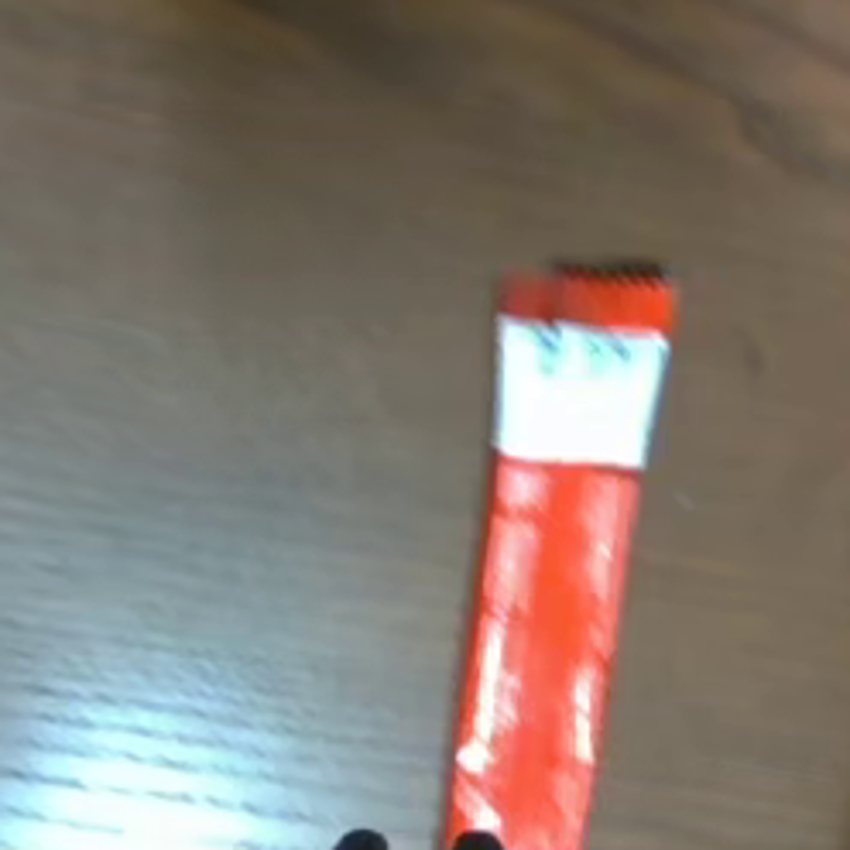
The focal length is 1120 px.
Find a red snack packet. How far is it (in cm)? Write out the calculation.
Position in the image: (584, 320)
Endpoints: (480, 579), (618, 603)
Size in pixels = √((618 - 480)² + (603 - 579)²) = 140 px
True size ≈ 2.9 cm
Distance = focal length · true size / size in pixels = 1120 · 2.9 / 140 = 23.2 cm
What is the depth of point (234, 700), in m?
0.220
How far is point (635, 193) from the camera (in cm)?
21.4
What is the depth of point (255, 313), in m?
0.204
